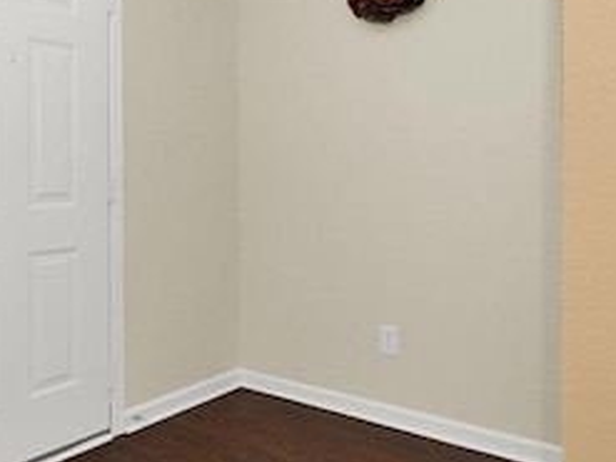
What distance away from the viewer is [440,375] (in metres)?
2.84

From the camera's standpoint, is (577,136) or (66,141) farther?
(66,141)

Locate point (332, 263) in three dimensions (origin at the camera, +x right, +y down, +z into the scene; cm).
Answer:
(9, 14, 307)

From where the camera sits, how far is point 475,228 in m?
2.71

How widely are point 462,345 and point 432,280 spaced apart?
0.28m

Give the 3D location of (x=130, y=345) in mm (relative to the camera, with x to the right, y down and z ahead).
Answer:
(-775, 483, 2762)

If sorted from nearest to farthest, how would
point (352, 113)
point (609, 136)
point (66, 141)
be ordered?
point (609, 136), point (66, 141), point (352, 113)

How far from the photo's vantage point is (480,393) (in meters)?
2.76

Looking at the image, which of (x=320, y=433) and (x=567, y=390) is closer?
(x=567, y=390)

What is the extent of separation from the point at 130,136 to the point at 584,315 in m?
1.97

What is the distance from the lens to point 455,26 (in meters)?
2.67

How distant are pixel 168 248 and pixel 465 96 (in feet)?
4.71

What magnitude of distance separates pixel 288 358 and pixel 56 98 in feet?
5.40

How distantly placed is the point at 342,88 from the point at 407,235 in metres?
0.72

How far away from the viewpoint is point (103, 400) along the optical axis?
2653 millimetres

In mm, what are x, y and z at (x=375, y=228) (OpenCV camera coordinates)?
(276, -24, 2944)

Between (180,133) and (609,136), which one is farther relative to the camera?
(180,133)

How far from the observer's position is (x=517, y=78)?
2571mm

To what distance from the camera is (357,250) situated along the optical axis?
3.00 m

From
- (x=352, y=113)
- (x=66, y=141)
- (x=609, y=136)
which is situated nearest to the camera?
(x=609, y=136)

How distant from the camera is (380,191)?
291 centimetres

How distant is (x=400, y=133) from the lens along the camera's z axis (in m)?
2.84

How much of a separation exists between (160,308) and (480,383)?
1.37 meters
